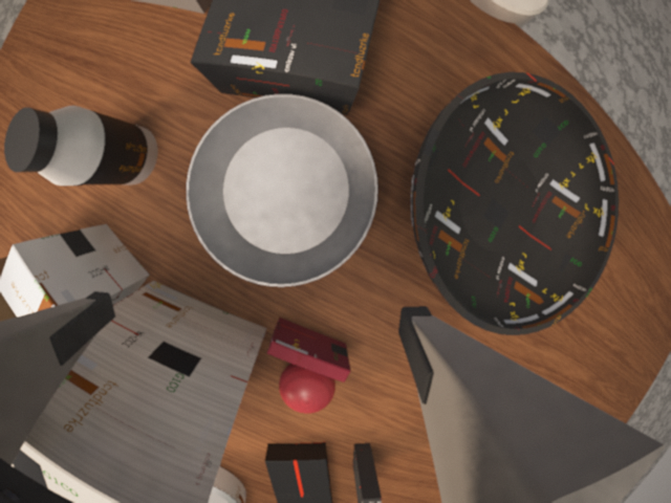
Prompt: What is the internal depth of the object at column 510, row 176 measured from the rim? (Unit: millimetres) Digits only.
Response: 46

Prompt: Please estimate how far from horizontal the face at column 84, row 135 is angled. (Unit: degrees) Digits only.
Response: 68

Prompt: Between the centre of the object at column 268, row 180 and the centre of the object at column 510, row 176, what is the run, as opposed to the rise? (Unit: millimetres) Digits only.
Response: 156

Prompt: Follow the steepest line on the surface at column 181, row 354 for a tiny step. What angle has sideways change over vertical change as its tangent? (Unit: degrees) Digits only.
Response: 0

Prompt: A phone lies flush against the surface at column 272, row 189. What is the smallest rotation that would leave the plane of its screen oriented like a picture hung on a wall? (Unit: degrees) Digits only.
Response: 90

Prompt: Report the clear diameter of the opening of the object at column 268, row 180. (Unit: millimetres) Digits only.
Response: 104

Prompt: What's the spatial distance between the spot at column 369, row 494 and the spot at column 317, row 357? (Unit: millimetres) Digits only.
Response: 120

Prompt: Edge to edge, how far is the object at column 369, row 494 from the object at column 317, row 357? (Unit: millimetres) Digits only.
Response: 95

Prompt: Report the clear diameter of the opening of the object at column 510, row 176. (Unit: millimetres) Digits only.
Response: 160

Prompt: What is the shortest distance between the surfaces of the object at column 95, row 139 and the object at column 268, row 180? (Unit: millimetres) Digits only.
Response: 44

